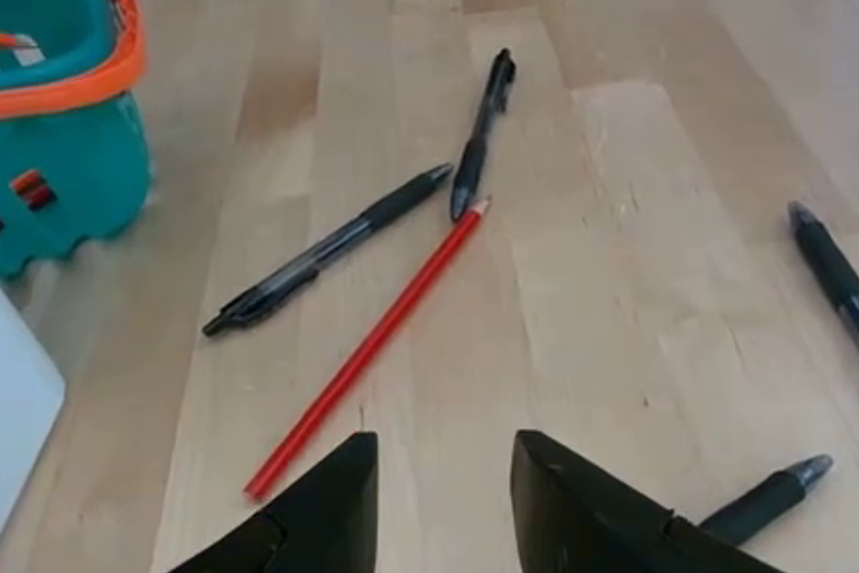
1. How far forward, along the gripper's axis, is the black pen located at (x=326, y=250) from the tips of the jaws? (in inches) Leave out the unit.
7.8
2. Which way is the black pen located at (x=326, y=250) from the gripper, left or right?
left
